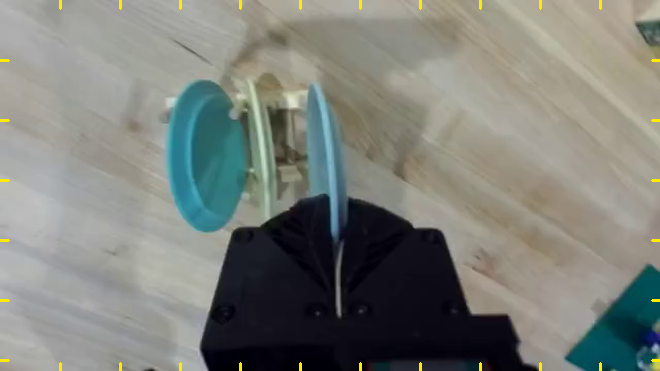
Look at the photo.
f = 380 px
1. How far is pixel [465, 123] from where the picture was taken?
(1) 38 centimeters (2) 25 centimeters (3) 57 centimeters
(1) 38 centimeters
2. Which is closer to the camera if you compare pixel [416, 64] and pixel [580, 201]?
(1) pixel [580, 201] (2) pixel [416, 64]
(2) pixel [416, 64]
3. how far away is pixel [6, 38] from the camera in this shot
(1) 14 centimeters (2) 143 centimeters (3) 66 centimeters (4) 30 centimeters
(4) 30 centimeters
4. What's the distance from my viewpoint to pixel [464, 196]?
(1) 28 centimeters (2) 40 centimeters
(2) 40 centimeters
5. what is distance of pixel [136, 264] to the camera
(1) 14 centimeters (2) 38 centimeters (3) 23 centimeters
(2) 38 centimeters
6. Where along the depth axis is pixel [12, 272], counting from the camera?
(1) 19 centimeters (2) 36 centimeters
(2) 36 centimeters
